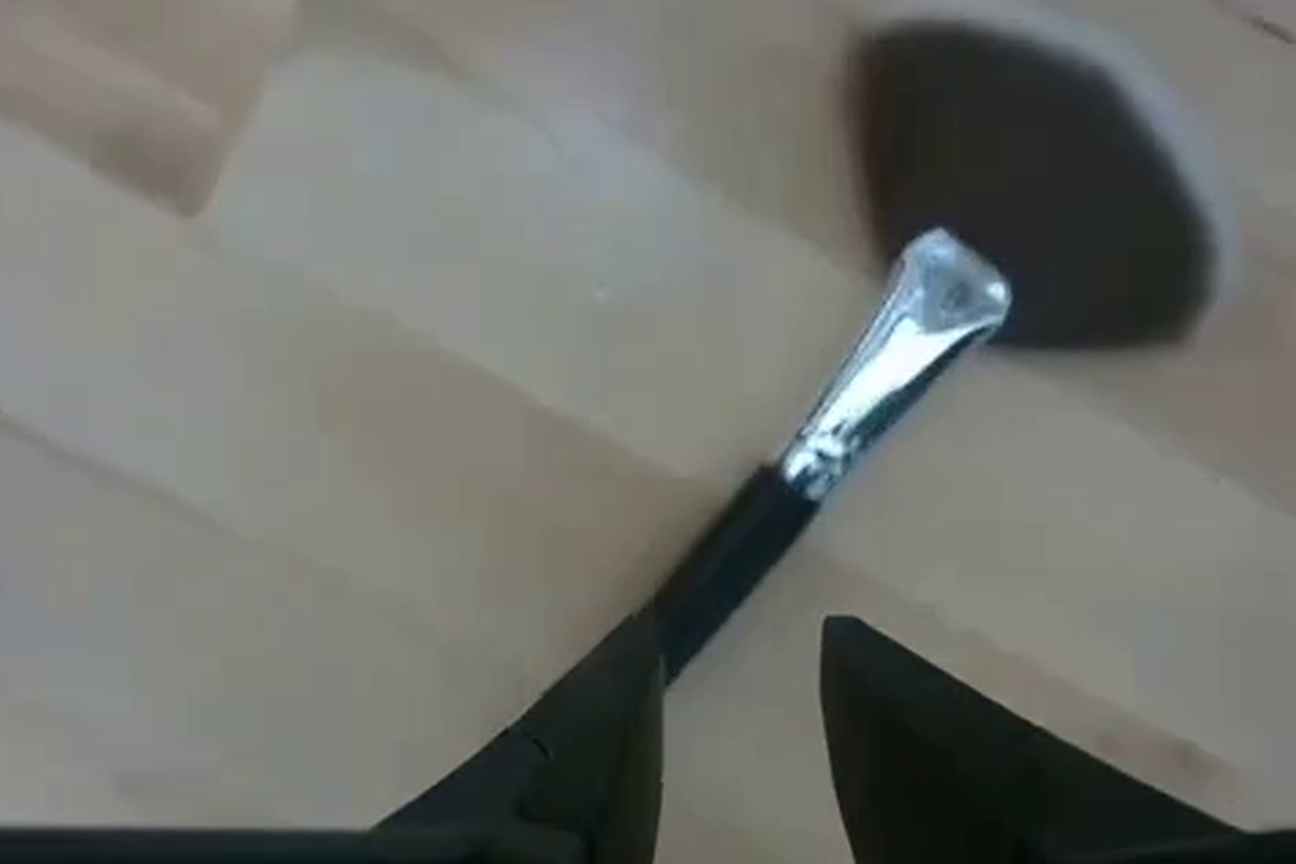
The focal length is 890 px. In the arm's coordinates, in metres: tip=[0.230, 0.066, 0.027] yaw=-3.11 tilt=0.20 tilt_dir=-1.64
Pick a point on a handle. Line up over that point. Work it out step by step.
Handle: at (710, 555)
Spot straight below the gripper: (715, 562)
Offset right in the image ≈ -0.001 m
Offset up in the image ≈ 0.001 m
Image right, in the arm's axes = (cos(yaw), sin(yaw)) = (cos(-3.11), sin(-3.11)) = (-1.000, -0.032)
Image up, in the arm's axes = (-sin(yaw), cos(yaw)) = (0.032, -1.000)
Move = offset right * image right + offset up * image up = -0.001 * (-1.000, -0.032) + 0.001 * (0.032, -1.000) = (0.001, -0.001) m
New position = tip + move = (0.230, 0.066) + (0.001, -0.001) = (0.231, 0.065) m
Length of the move = sqrt(0.001^2 + (-0.001)^2) = 0.001 m
Lined up before moving (within 0.02 m)? 0.001 < 0.02, so yes
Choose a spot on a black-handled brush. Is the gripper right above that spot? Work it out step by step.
Black-handled brush: at (889, 368)
Spot straight below the gripper: (715, 562)
Offset right in the image ≈ 0.030 m
Offset up in the image ≈ 0.033 m
Image right, in the arm's axes = (cos(yaw), sin(yaw)) = (cos(-3.11), sin(-3.11)) = (-1.000, -0.032)
Image up, in the arm's axes = (-sin(yaw), cos(yaw)) = (0.032, -1.000)
Move = offset right * image right + offset up * image up = 0.030 * (-1.000, -0.032) + 0.033 * (0.032, -1.000) = (-0.029, -0.034) m
New position = tip + move = (0.230, 0.066) + (-0.029, -0.034) = (0.201, 0.032) m
Length of the move = sqrt((-0.029)^2 + (-0.034)^2) = 0.045 m
Lined up (within 0.02 m)? 0.045 >= 0.02, so no
